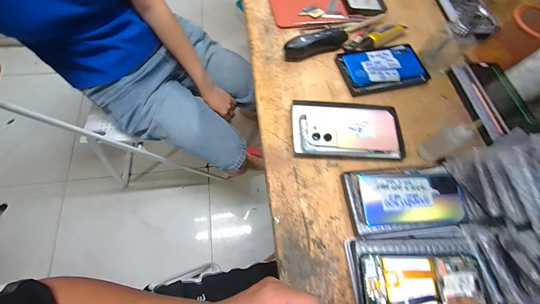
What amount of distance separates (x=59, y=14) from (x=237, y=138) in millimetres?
431

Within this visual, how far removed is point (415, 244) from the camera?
328mm

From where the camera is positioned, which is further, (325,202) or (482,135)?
(482,135)

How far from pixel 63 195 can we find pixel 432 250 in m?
1.241

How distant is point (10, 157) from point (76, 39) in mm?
928

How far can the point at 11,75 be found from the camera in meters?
1.133

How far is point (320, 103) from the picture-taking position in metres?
0.431

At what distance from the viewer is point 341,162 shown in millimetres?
396

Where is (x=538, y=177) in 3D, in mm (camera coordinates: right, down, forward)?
(311, 29, 276)

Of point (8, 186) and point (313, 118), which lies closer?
point (313, 118)

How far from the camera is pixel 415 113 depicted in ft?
1.467

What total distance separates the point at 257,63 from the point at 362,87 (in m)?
0.208

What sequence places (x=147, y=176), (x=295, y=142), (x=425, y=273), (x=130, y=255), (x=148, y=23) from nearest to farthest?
(x=425, y=273) → (x=295, y=142) → (x=148, y=23) → (x=130, y=255) → (x=147, y=176)

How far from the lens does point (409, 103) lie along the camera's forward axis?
1.490 feet

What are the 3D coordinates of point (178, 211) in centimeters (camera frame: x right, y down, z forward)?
(-38.7, 25.0, 100.5)

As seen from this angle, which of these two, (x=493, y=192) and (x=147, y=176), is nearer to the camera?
(x=493, y=192)

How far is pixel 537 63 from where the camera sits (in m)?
0.413

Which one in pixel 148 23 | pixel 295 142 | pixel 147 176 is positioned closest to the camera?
pixel 295 142

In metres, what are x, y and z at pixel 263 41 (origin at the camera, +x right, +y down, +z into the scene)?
(-0.012, -0.224, 0.484)

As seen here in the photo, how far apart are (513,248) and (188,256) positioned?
37.24 inches

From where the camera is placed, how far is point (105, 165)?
97.3 cm

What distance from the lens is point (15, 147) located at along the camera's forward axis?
41.30 inches

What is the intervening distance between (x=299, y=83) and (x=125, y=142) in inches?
20.95
